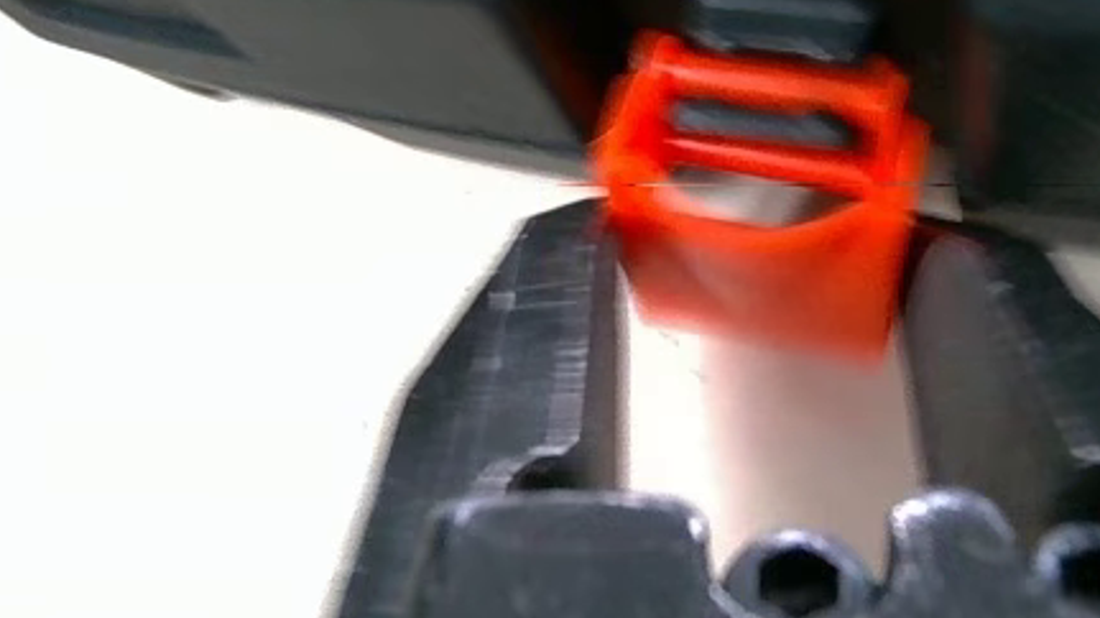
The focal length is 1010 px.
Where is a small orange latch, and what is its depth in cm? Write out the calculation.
Position in the image: (815, 282)
Edges: (595, 170), (911, 212)
Apparent span = √((911 - 595)² + (212 - 170)²) = 319 px
Physical span ≈ 2.6 cm
Depth = focal length × physical span / apparent span = 1010 × 2.6 / 319 = 8.2 cm
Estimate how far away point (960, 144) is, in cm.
8.2
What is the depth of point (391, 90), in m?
0.10
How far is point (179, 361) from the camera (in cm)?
13.5
